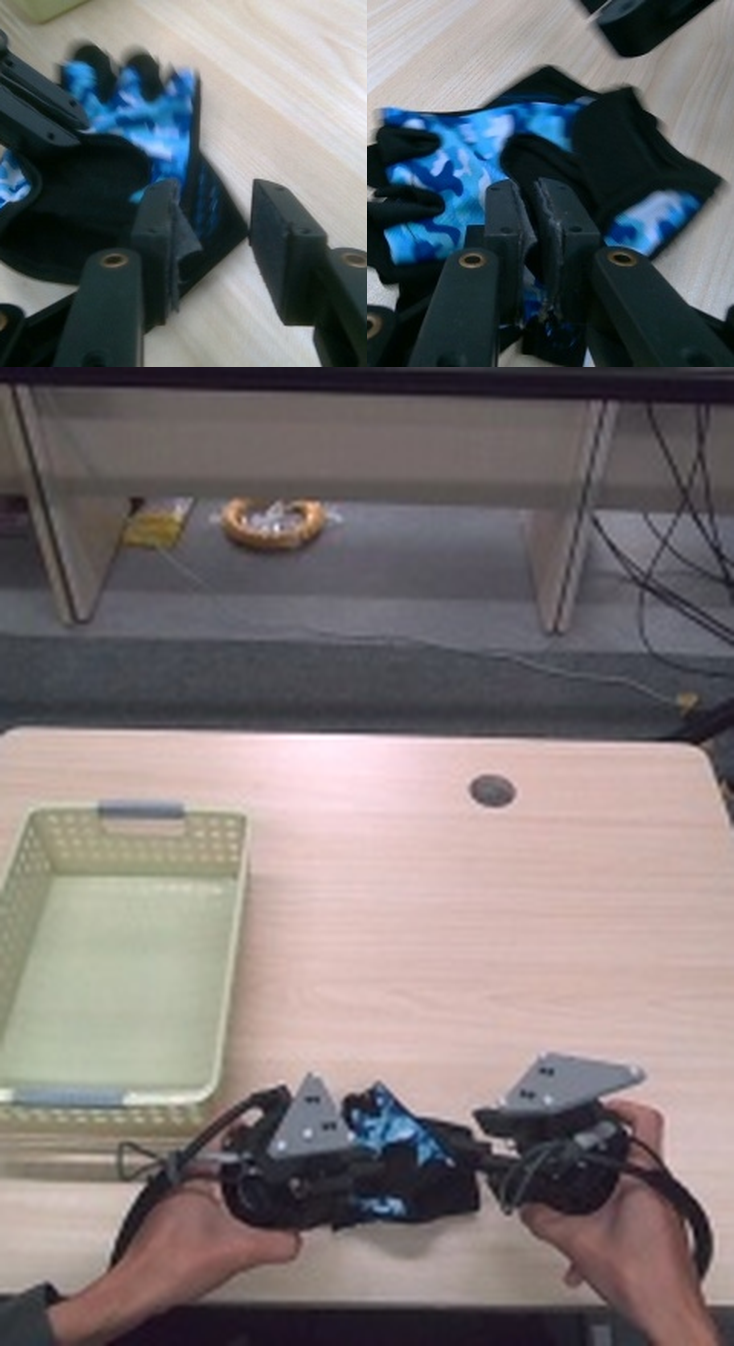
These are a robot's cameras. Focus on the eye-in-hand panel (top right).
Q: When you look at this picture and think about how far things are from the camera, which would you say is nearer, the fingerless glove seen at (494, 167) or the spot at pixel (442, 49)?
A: Going with the fingerless glove seen at (494, 167).
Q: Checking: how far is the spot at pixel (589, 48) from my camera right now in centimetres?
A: That's 19.9cm.
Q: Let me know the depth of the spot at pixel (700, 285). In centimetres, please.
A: 13.8cm, roughly.
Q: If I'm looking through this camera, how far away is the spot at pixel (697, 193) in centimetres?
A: 10.6cm from the camera.
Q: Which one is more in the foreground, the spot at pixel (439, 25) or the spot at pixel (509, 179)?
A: Closer: the spot at pixel (509, 179)
